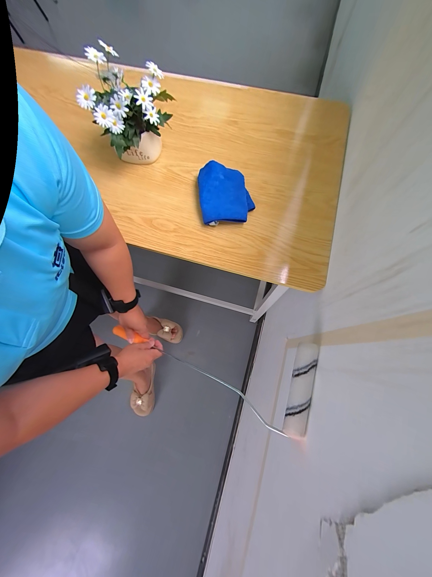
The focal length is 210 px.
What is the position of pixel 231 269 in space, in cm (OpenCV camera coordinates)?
(3.2, -4.0, 45.5)

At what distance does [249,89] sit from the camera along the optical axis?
0.623m

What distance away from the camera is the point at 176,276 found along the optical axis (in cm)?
119.7

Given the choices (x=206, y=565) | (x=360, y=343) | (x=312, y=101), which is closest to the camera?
(x=360, y=343)

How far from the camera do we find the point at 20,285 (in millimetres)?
216

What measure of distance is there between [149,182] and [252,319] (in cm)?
77.9

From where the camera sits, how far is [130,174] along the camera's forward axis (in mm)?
536

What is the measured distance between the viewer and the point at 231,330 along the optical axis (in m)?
1.156

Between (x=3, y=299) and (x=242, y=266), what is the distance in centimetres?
36.8

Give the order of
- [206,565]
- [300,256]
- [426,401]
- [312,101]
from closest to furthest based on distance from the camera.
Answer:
1. [426,401]
2. [300,256]
3. [312,101]
4. [206,565]

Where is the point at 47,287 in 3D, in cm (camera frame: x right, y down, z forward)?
(-19.9, -0.1, 24.9)

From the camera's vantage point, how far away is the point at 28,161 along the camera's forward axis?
0.587ft

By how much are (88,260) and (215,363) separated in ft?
2.821

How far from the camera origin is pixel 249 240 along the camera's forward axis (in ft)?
1.545

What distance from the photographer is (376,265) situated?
0.932ft

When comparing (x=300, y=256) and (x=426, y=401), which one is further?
(x=300, y=256)

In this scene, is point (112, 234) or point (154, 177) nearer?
point (112, 234)

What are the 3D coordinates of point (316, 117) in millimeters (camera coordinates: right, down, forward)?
(275, -464, 572)

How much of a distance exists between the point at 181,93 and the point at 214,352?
1052mm

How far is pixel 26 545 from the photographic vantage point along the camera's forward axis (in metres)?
0.913

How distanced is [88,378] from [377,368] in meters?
0.450

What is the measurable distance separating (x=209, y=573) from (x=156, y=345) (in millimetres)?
961

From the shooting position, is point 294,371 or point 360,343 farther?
point 294,371
